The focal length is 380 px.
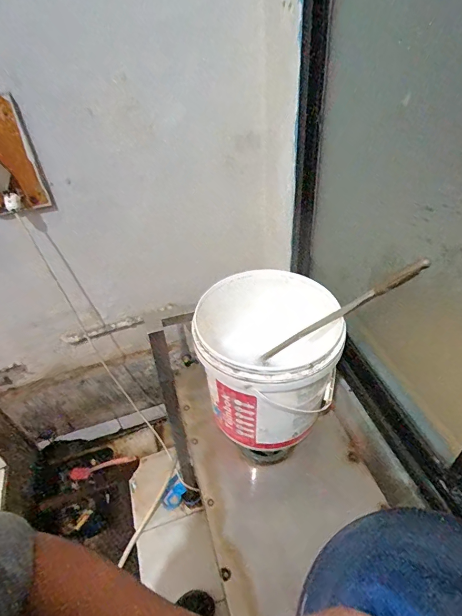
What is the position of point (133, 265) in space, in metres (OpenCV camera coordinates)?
(-0.338, -0.147, 1.308)

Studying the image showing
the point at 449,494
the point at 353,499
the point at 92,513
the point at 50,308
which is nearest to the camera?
the point at 449,494

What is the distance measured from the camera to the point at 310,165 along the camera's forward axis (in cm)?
97.4

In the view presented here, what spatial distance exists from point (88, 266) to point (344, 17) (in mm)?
958

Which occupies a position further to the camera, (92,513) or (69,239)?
(92,513)

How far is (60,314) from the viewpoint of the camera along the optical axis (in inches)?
50.90

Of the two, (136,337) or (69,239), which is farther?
(136,337)

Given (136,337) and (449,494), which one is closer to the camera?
(449,494)

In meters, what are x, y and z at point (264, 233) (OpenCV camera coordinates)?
(0.132, -0.290, 1.464)

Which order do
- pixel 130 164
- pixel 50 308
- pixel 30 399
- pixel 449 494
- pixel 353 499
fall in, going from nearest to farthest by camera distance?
1. pixel 449 494
2. pixel 353 499
3. pixel 130 164
4. pixel 50 308
5. pixel 30 399

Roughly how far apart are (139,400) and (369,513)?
1.05 meters

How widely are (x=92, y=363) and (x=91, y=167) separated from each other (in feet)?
2.37

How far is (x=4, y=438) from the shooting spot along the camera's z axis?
1.47 meters

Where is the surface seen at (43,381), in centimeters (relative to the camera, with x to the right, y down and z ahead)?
(-68.4, 26.8, 137.1)

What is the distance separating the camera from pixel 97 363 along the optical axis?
1423 mm

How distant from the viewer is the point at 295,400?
0.74 metres

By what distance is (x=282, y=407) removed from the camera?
746mm

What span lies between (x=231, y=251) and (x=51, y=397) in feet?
2.91

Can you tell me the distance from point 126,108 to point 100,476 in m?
1.45

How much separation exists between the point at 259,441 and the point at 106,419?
39.19 inches

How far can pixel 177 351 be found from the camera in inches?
57.72

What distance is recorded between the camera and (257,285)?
0.89 metres

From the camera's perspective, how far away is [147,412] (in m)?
1.66
